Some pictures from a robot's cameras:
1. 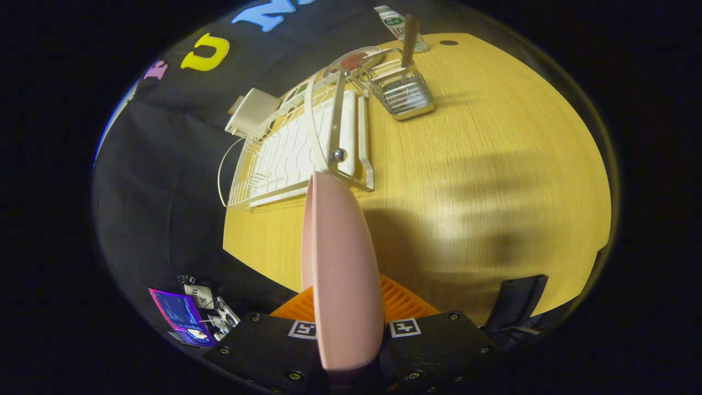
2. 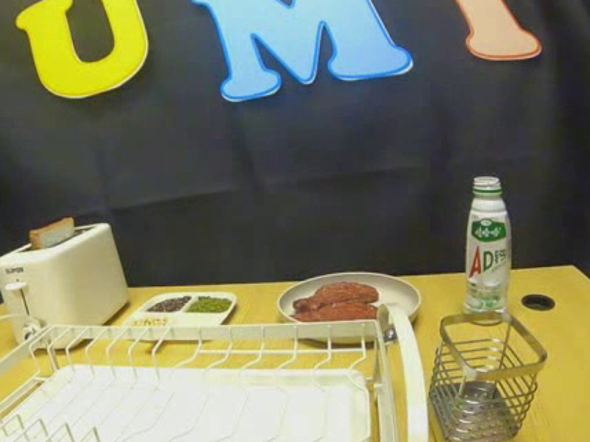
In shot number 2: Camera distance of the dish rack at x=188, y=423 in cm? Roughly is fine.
36 centimeters

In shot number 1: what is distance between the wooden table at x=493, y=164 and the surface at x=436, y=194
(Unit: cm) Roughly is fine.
8 centimeters

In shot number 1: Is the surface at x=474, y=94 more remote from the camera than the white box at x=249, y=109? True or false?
false

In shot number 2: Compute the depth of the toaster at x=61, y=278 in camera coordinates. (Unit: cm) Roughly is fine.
55 centimeters

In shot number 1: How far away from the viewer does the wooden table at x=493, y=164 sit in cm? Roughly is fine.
15 centimeters

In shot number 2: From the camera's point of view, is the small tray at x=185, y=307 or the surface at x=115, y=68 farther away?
the surface at x=115, y=68

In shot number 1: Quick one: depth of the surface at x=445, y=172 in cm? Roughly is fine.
18 centimeters

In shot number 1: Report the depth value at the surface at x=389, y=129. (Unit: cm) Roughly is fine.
24 centimeters

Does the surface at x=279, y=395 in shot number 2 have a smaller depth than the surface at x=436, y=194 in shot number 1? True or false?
false

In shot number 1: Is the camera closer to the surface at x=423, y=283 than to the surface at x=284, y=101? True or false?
true

